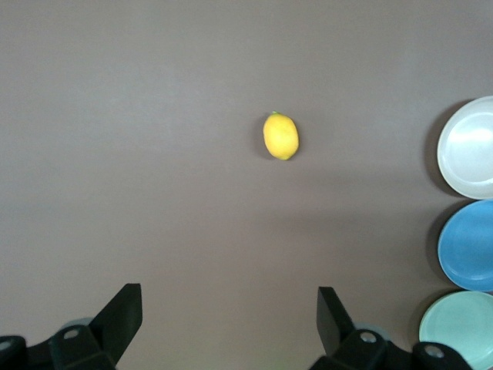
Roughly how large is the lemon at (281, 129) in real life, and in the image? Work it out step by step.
True size: about 8.5 cm
Edge pixels: (281, 113), (281, 159)
Apparent size = 159 - 113 = 46 px
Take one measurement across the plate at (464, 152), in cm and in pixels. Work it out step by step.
True size: about 17.9 cm
Edge pixels: (465, 105), (465, 196)
Apparent size = 196 - 105 = 91 px
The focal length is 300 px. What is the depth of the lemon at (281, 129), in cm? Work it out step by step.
Depth = focal length * true size / apparent size = 300 * 8.5 / 46 = 55.4 cm
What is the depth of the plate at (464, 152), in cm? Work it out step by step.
Depth = focal length * true size / apparent size = 300 * 17.9 / 91 = 59.0 cm
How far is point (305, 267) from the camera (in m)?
0.645
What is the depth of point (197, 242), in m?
0.641
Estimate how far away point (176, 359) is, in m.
0.685
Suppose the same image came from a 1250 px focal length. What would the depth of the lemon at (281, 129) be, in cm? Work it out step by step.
Depth = focal length * true size / apparent size = 1250 * 8.5 / 46 = 231.0 cm
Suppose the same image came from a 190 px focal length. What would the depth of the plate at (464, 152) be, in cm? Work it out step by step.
Depth = focal length * true size / apparent size = 190 * 17.9 / 91 = 37.4 cm
